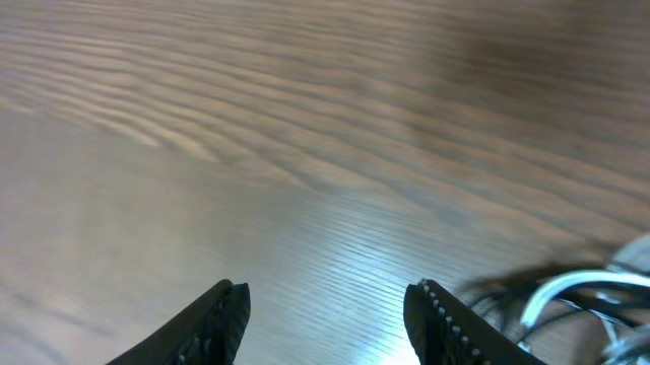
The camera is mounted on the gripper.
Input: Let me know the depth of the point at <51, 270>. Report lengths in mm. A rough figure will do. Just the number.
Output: 331
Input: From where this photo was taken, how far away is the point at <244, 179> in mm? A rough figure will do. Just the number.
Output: 246
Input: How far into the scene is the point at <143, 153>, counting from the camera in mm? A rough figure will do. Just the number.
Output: 280
